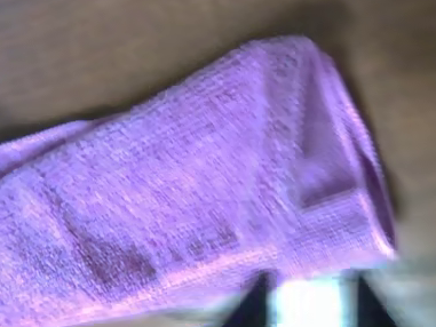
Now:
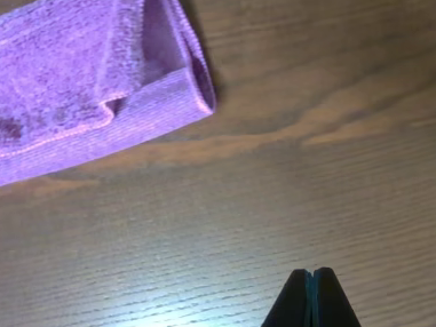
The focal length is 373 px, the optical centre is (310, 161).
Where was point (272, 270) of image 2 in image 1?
out of view
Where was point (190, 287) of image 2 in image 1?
out of view
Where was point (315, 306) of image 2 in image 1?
on the gripper
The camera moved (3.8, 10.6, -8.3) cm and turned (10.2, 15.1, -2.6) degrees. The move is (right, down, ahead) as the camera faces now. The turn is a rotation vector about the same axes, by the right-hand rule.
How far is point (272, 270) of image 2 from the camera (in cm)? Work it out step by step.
Match in image 1: out of view, so can't triangulate
Estimated depth ≈ 24.9 cm
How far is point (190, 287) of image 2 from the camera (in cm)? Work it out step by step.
Match in image 1: out of view, so can't triangulate
Estimated depth ≈ 24.5 cm
